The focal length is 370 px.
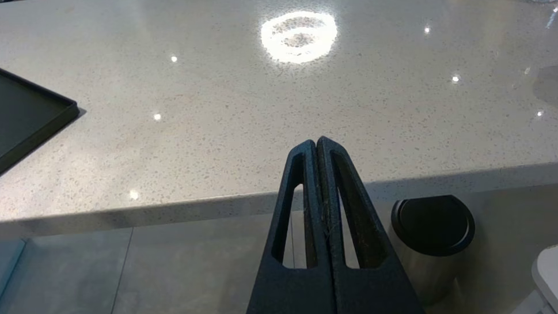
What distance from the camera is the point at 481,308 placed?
0.95 meters

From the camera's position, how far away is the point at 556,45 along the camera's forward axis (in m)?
0.48

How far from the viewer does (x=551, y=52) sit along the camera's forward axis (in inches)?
18.48

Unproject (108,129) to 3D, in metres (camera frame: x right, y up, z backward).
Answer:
(-0.216, 0.034, -0.477)

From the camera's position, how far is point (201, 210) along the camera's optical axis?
386 mm

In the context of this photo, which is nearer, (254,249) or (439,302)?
(439,302)

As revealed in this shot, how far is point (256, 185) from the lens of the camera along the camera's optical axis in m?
0.38

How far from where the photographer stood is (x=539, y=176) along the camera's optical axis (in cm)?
36.6

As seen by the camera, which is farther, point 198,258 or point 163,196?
point 198,258

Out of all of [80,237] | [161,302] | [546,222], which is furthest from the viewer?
[80,237]

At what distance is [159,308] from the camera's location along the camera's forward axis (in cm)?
114.1

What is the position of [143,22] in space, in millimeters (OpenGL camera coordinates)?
(-242, 240, -671)

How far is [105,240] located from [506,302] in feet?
4.10

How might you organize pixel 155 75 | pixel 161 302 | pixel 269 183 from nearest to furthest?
pixel 269 183 < pixel 155 75 < pixel 161 302

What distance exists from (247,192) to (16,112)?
0.37 m

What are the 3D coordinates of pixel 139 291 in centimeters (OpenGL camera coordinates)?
(-44.8, -43.3, -118.8)

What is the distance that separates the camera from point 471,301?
3.271 ft

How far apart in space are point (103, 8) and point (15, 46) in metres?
0.17

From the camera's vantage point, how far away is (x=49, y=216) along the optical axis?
392 mm

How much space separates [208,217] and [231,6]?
436 mm

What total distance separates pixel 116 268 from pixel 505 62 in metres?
1.25

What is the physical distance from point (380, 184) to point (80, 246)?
4.237 feet

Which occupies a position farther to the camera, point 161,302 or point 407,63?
point 161,302
